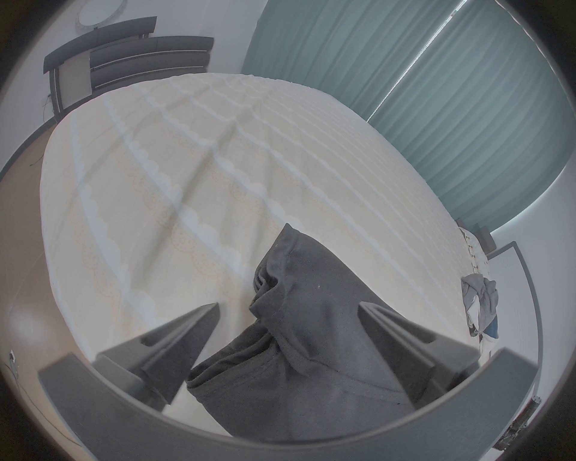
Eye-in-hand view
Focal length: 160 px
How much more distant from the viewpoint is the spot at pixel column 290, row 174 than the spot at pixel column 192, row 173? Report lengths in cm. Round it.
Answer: 7
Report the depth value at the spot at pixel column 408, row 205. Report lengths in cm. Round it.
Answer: 38
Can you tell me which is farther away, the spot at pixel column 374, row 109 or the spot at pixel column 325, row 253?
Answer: spot at pixel column 374, row 109
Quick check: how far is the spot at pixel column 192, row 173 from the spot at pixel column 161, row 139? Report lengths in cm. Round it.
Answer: 9
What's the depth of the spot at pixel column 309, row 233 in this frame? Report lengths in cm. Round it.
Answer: 18
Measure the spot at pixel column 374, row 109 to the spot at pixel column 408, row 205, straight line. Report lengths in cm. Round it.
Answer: 127
